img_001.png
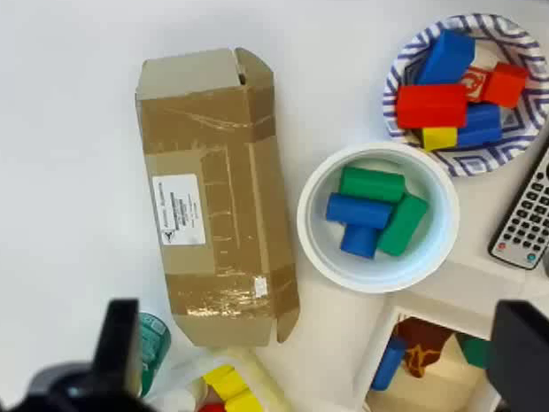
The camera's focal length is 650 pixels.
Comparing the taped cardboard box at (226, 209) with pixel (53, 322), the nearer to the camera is the taped cardboard box at (226, 209).
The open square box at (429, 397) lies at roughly 0.75 m from the camera.
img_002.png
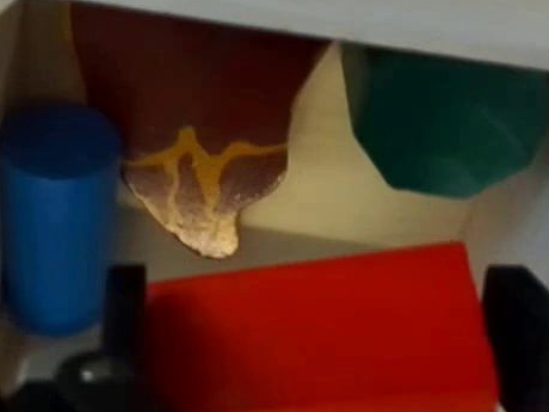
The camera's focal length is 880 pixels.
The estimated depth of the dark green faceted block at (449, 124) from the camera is 0.19 m.
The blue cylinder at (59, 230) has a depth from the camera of 0.20 m.
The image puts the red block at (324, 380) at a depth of 0.15 m.
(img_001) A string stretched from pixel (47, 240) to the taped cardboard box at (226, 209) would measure 0.24 m.
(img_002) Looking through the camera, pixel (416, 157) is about 0.19 m away.
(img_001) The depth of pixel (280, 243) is 0.69 m.
